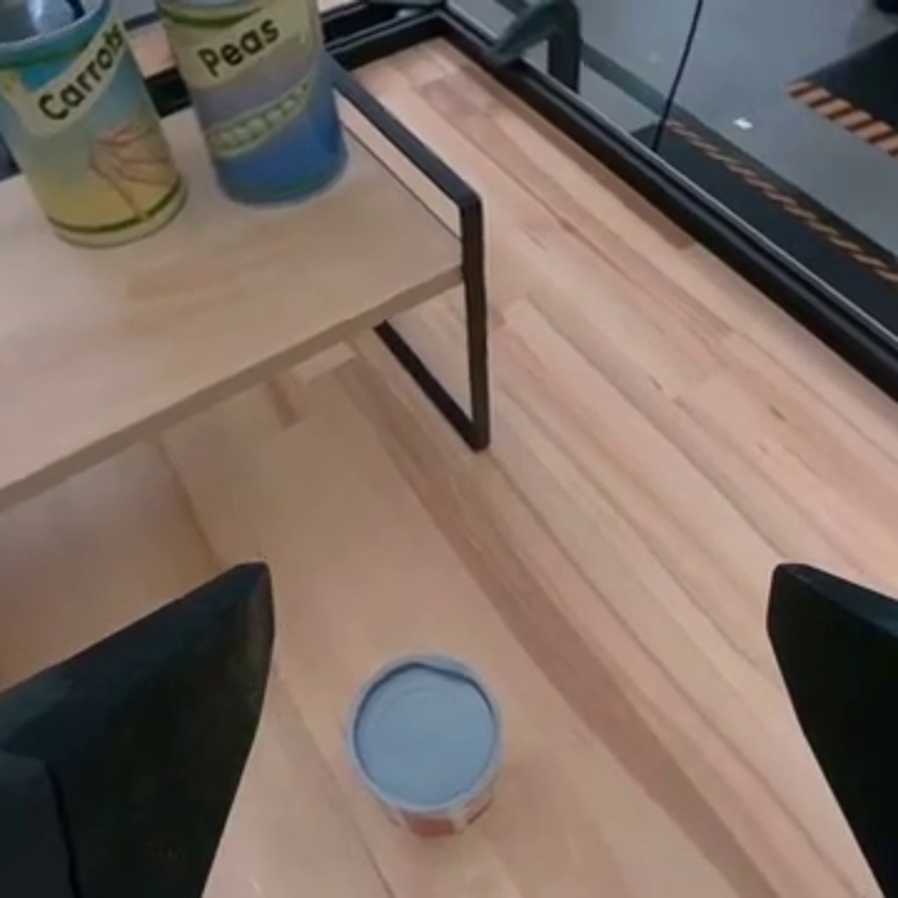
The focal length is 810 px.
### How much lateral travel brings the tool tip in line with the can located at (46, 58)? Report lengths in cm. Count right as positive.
-17.3

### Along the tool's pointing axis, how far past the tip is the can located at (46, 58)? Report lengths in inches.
10.1

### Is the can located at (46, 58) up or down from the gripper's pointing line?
up

